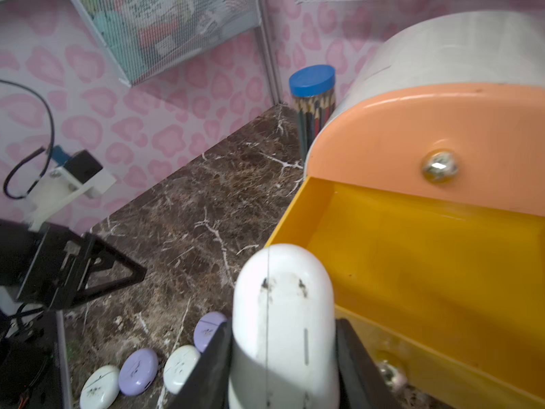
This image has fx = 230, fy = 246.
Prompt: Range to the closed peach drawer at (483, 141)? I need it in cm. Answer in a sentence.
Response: From the lens, the closed peach drawer at (483, 141) is about 14.2 cm away.

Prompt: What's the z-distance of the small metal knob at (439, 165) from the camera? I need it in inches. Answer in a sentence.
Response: From the viewpoint of this photo, the small metal knob at (439, 165) is 5.9 in away.

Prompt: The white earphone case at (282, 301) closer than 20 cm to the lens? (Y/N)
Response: Y

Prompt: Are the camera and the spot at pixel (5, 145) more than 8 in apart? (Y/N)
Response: Y

